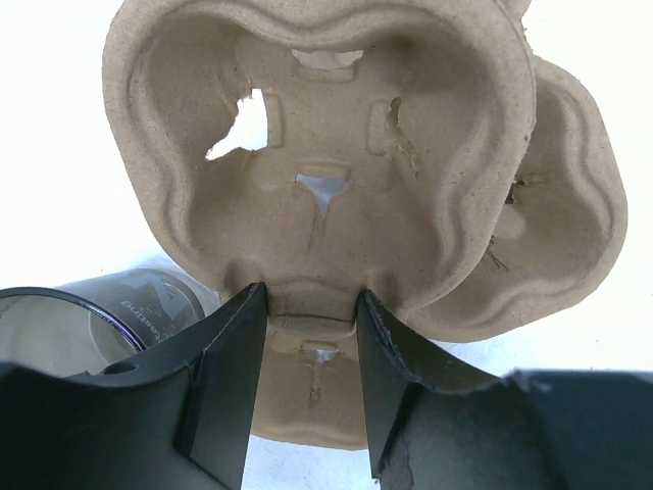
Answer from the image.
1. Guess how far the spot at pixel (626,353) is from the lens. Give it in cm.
23 cm
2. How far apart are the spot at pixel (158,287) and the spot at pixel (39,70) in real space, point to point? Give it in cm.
13 cm
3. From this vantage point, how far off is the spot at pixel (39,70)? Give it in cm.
21 cm
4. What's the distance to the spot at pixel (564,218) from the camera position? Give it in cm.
17 cm
